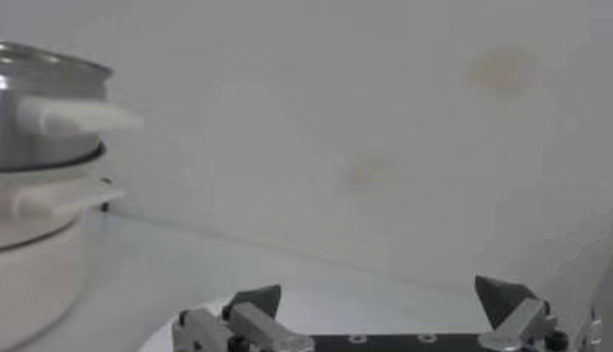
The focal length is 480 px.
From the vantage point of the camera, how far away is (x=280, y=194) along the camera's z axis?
700 mm

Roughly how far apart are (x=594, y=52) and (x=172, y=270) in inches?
24.35

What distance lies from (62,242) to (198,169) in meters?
0.302

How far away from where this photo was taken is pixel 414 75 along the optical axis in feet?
2.137

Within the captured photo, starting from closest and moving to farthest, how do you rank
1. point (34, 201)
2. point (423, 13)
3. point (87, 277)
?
point (34, 201) < point (87, 277) < point (423, 13)

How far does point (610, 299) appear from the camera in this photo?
666 mm

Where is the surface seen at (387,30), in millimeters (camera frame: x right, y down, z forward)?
(111, -197, 647)

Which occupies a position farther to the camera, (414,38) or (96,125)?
(414,38)

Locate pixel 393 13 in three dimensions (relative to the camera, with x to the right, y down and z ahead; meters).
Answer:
(0.118, -0.218, 0.643)

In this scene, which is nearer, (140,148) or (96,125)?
(96,125)

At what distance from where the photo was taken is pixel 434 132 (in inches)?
25.98

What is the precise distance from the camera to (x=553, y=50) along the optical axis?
0.625 m

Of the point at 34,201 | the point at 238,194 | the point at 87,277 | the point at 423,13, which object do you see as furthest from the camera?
the point at 238,194

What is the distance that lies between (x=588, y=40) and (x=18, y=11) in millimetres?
804

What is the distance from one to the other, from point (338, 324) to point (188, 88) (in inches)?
15.34

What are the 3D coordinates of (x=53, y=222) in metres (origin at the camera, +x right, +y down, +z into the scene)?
(-0.197, 0.036, 0.399)

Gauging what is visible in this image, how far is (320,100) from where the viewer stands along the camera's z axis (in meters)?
0.672

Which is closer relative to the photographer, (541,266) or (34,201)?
(34,201)

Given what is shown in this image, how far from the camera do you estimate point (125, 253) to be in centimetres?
61.3

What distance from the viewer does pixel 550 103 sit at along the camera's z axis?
636 millimetres

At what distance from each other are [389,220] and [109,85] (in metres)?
0.440

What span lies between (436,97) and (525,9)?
167 mm

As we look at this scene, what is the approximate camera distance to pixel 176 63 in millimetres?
691
